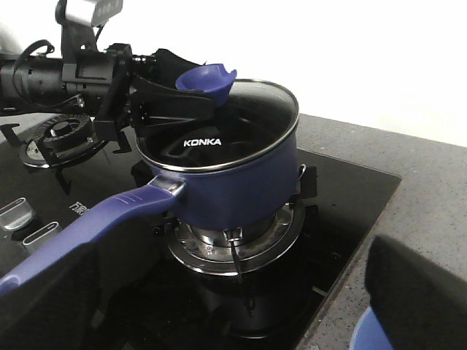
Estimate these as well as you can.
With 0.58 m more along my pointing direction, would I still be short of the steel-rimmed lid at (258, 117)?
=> No.
